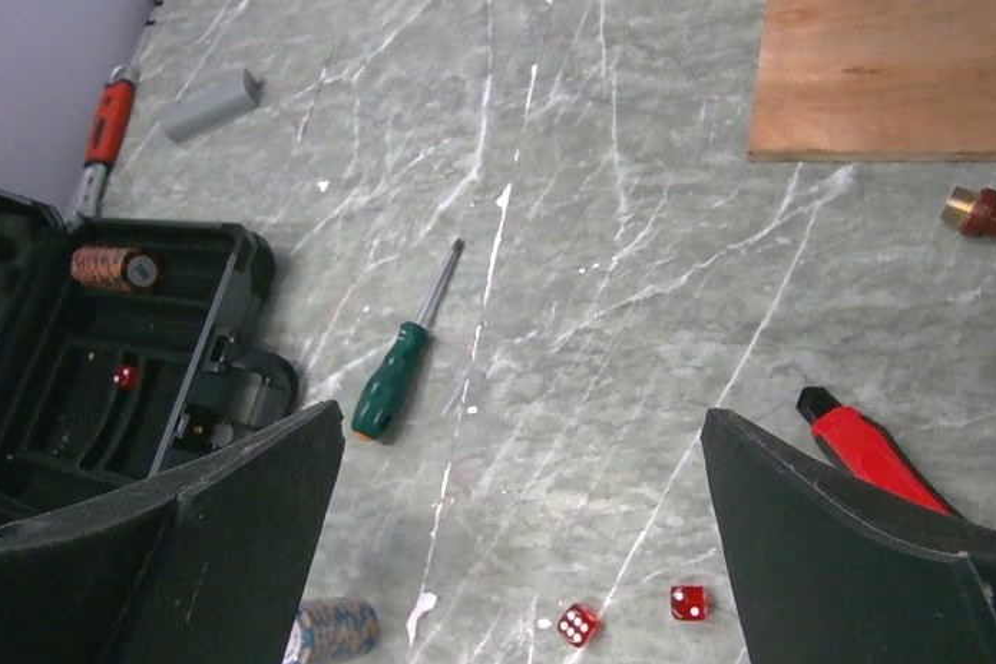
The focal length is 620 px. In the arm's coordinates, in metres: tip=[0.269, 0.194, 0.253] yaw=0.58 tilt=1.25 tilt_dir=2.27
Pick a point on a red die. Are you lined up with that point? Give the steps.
Red die: at (579, 620)
Where the gripper would land if it went straight down: (679, 511)
Offset right in the image ≈ -0.058 m
Offset up in the image ≈ -0.059 m
Image right, in the arm's axes = (cos(yaw), sin(yaw)) = (cos(0.58), sin(0.58)) = (0.836, 0.548)
Image up, in the arm's axes = (-sin(yaw), cos(yaw)) = (-0.548, 0.836)
Move = offset right × image right + offset up × image up = -0.058 × (0.836, 0.548) + (-0.059) × (-0.548, 0.836) = (-0.016, -0.081) m
Target = tip + move = (0.269, 0.194) + (-0.016, -0.081) = (0.253, 0.113) m
Length of the move = √((-0.016)² + (-0.081)²) = 0.083 m
Lined up (within 0.02 m)? 0.083 ≥ 0.02, so no
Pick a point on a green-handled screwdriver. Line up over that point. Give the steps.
Green-handled screwdriver: at (381, 397)
Where the gripper would land if it went straight down: (679, 511)
Offset right in the image ≈ -0.193 m
Offset up in the image ≈ 0.078 m
Image right, in the arm's axes = (cos(yaw), sin(yaw)) = (cos(0.58), sin(0.58)) = (0.836, 0.548)
Image up, in the arm's axes = (-sin(yaw), cos(yaw)) = (-0.548, 0.836)
Move = offset right × image right + offset up × image up = -0.193 × (0.836, 0.548) + 0.078 × (-0.548, 0.836) = (-0.204, -0.041) m
Target = tip + move = (0.269, 0.194) + (-0.204, -0.041) = (0.065, 0.153) m
Length of the move = √((-0.204)² + (-0.041)²) = 0.208 m
Lined up before moving (within 0.02 m)? 0.208 ≥ 0.02, so no
